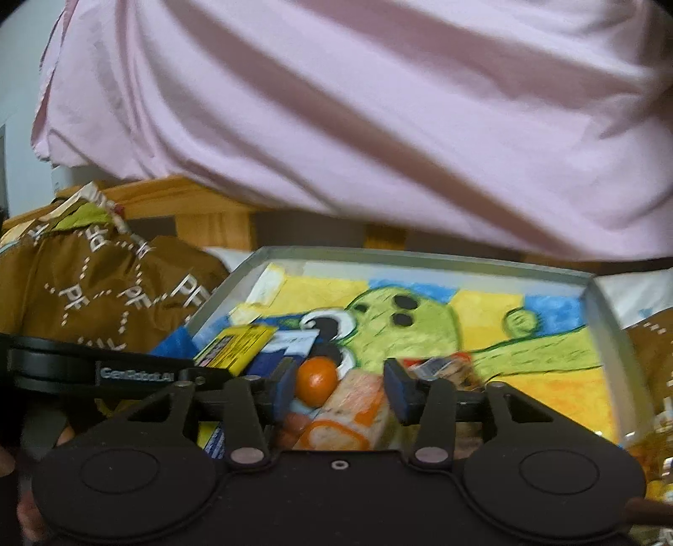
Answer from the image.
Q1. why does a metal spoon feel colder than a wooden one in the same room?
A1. Metal conducts heat away from your hand faster than wood does.

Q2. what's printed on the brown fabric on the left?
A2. White letters and dotted lines

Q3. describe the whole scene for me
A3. A black gripper is in the foreground, with a small round orange item and some packets just beyond its jaws. Behind them is a grey-rimmed board or tray with a green cartoon character on yellow and blue. Brown patterned fabric sits to the side, and a pink cloth hangs over a wooden frame at the back.

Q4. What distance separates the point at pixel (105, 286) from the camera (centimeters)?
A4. 26.2cm.

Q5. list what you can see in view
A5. A black gripper, a grey-rimmed board or tray with a cartoon picture, a small round orange item, some packets, brown patterned fabric, a wooden frame and a pink cloth.

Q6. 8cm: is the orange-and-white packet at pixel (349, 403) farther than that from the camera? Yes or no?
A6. Yes.

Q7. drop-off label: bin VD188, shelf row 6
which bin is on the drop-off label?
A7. The drop-off label says bin VD188.

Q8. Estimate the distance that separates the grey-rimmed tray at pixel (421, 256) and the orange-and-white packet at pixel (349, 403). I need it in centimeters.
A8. 17.8cm.

